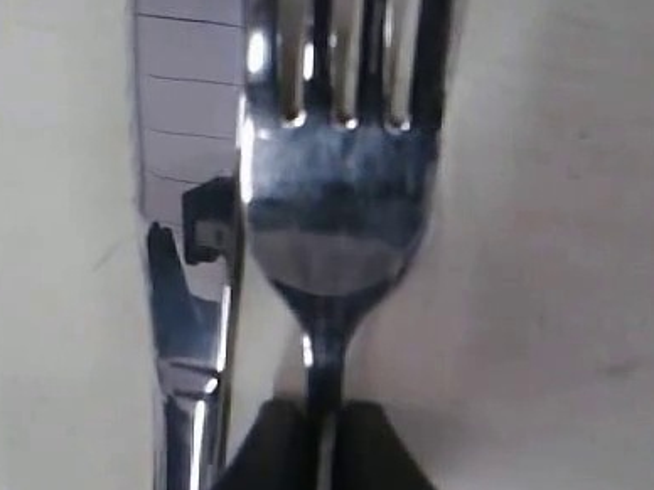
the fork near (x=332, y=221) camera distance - 10.7 centimetres
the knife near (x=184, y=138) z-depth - 11.1 centimetres
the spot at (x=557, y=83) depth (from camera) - 9.9 centimetres
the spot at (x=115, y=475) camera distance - 13.5 centimetres
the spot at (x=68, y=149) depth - 11.8 centimetres
